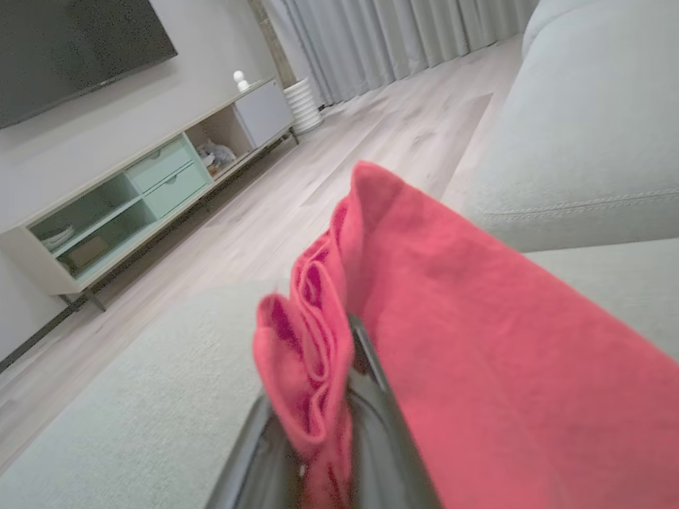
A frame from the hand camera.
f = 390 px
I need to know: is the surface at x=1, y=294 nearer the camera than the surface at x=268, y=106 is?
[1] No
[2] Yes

[2]

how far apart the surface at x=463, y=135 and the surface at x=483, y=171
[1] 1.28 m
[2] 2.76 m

[1]

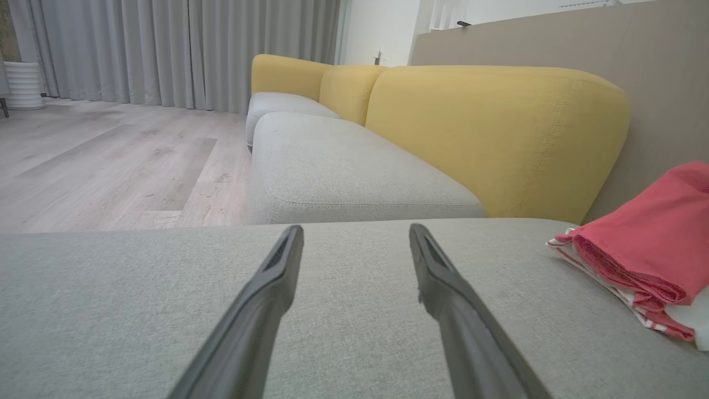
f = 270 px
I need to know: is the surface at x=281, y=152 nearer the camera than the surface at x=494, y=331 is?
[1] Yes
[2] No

[2]

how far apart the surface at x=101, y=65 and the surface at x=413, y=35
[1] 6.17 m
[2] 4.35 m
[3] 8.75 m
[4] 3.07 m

[4]

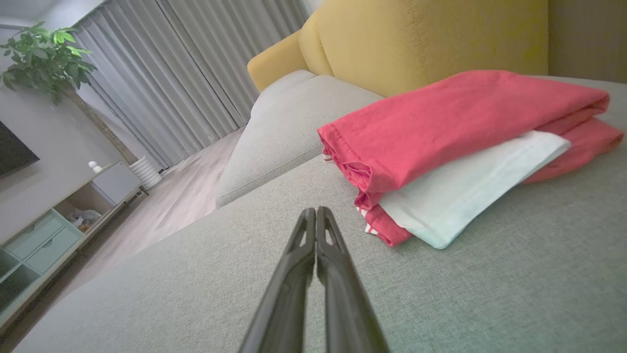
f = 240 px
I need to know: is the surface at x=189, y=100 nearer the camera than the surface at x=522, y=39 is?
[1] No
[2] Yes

[1]

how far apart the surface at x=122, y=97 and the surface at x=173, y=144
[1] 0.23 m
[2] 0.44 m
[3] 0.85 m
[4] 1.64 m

[3]

